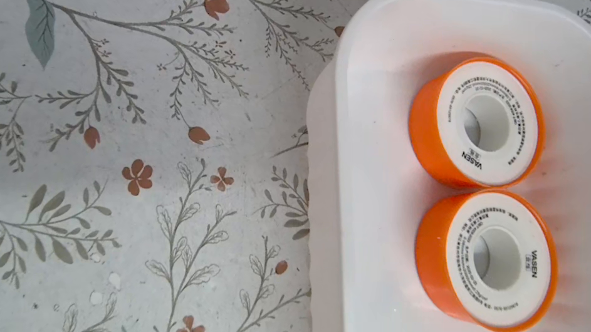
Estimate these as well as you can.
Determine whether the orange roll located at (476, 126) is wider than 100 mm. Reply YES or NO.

NO

